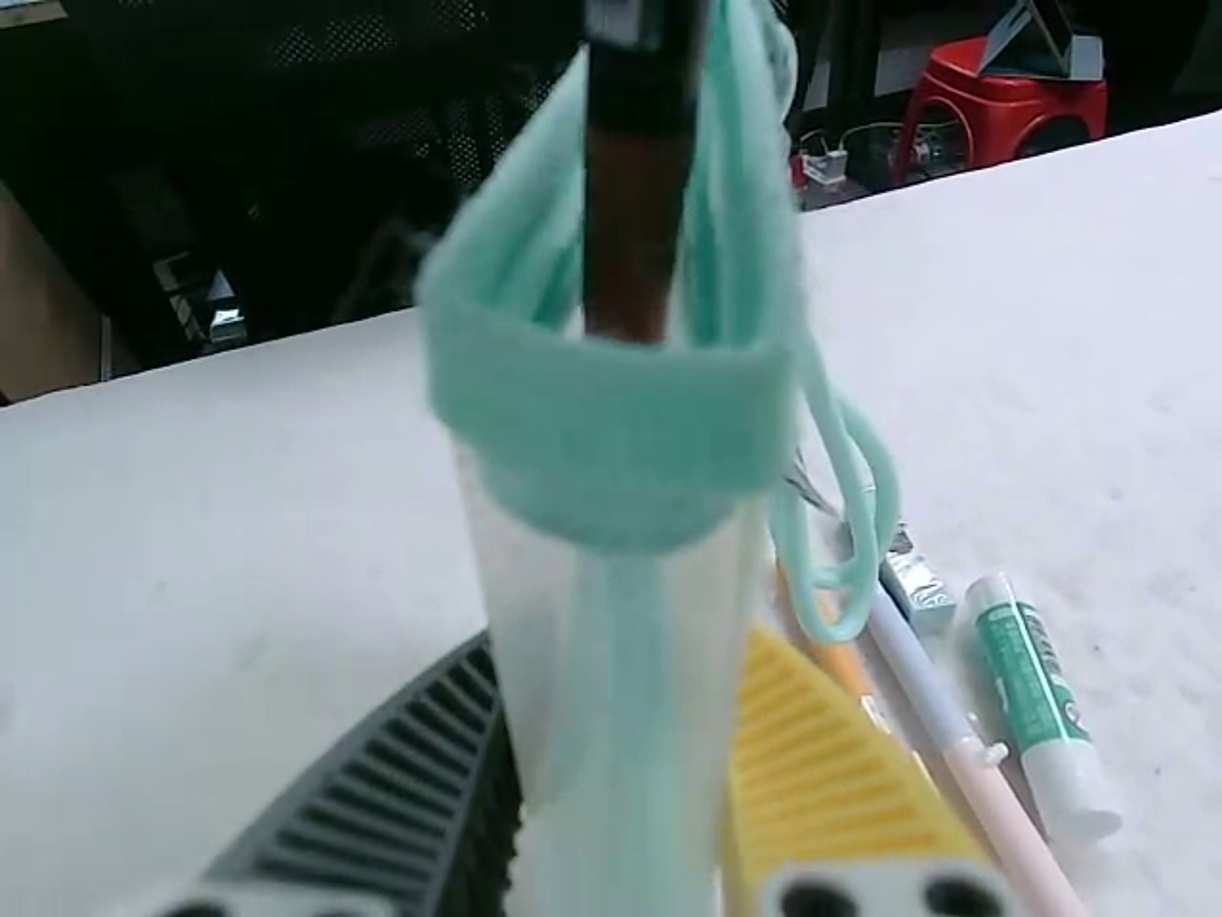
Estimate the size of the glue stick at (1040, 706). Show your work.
Real span ≈ 8.6 cm
Endpoints: (994, 575), (1089, 841)
Span in pixels = √((1089 − 994)² + (841 − 575)²) = 282 px
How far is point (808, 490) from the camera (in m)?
0.341
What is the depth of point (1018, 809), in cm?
23.7
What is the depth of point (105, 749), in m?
0.279
